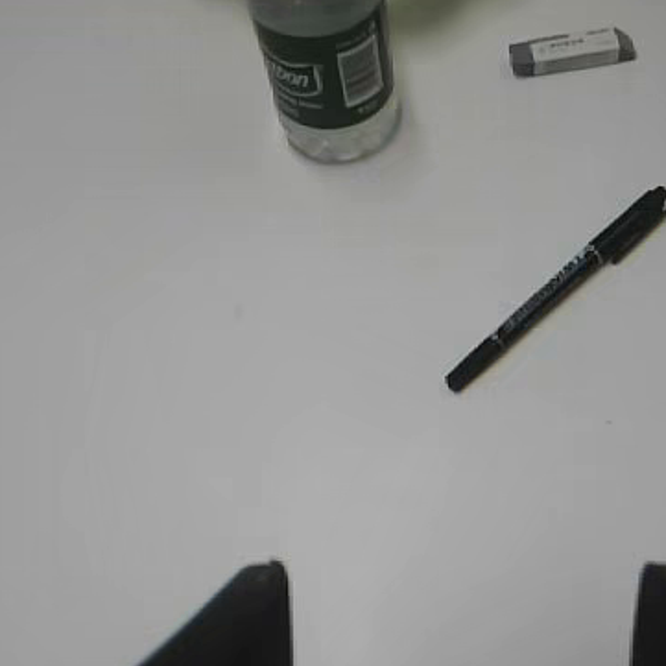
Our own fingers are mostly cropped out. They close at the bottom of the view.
How far must the end effector travel sideways and vertically to aim directly at the eraser @ (596, 48)?
[A] left 7 centimeters; up 7 centimeters [B] right 7 centimeters; down 7 centimeters [C] left 7 centimeters; down 7 centimeters [D] right 7 centimeters; up 7 centimeters
Answer:
[D] right 7 centimeters; up 7 centimeters
How far must the end effector travel sideways and vertically to aim directly at the bottle?
[A] right 5 centimeters; up 8 centimeters [B] left 5 centimeters; down 8 centimeters [C] left 5 centimeters; up 8 centimeters [D] right 5 centimeters; down 8 centimeters
Answer:
[C] left 5 centimeters; up 8 centimeters
How far must the end effector travel sideways and vertically to aim directly at the pen @ (646, 214)?
[A] left 9 centimeters; up 0 centimeters [B] right 9 centimeters; up 0 centimeters
Answer:
[B] right 9 centimeters; up 0 centimeters
What is the forward (approach-axis) distance from the jaw tips to the eraser @ (596, 48)?
[A] 24 centimeters [B] 39 centimeters
Answer:
[B] 39 centimeters
How far is the pen @ (646, 214) in front of your fingers, counting only the gripper's forward direction?
[A] 31 centimeters [B] 61 centimeters
Answer:
[A] 31 centimeters
What's the forward offset of the bottle from the fingertips along the tool axis?
[A] 6 centimeters [B] 10 centimeters [C] 30 centimeters [D] 17 centimeters
Answer:
[C] 30 centimeters
